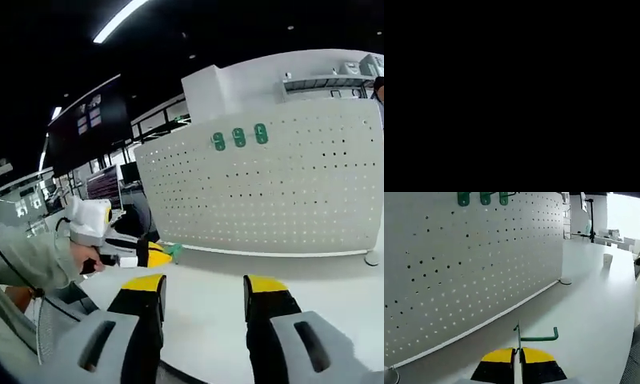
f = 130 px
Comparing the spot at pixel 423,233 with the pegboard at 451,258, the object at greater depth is the pegboard at 451,258.
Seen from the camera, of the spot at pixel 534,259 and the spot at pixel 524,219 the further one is the spot at pixel 534,259.
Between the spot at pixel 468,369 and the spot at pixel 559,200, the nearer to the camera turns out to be the spot at pixel 468,369.
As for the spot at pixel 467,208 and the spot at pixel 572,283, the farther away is the spot at pixel 572,283.
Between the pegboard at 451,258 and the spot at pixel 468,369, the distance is 23 cm.
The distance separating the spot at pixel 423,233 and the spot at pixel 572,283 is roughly 54 cm.
